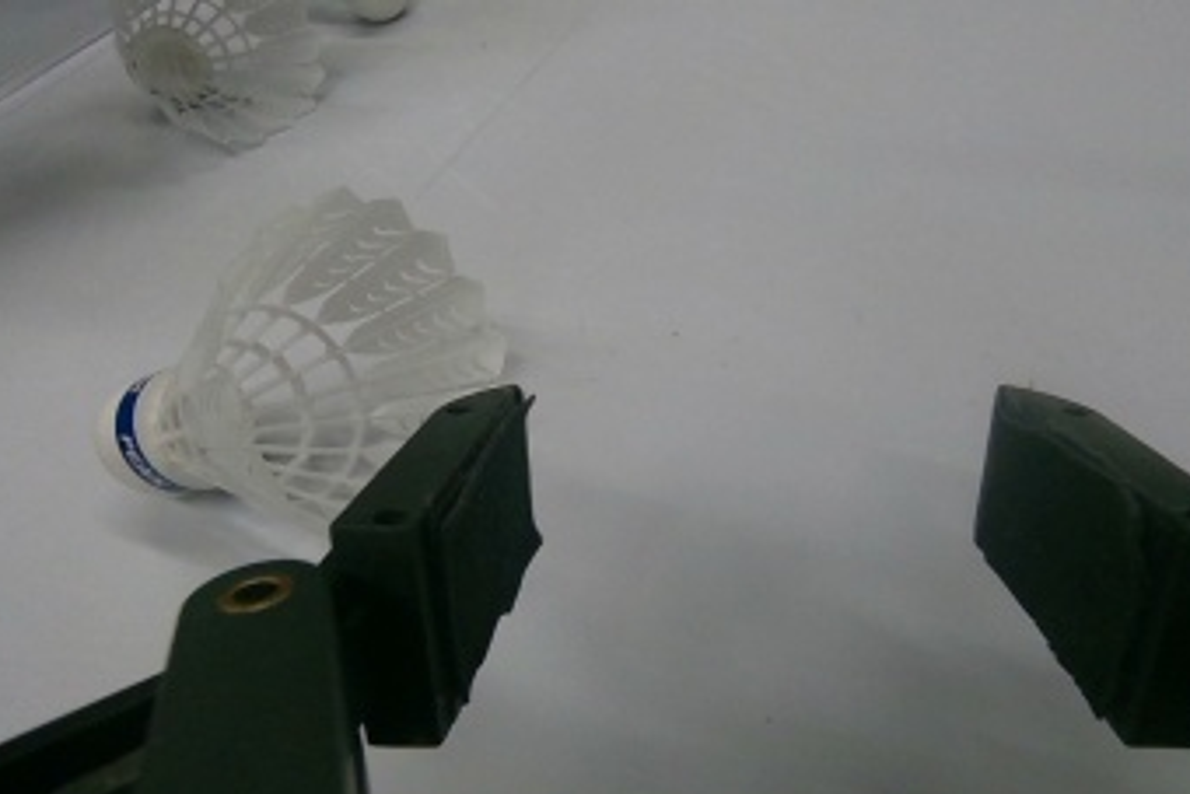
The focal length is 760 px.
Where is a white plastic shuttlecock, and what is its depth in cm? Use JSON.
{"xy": [344, 341], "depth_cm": 15.2}
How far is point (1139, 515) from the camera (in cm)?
7.3
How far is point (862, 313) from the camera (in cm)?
16.6
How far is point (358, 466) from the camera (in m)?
0.159
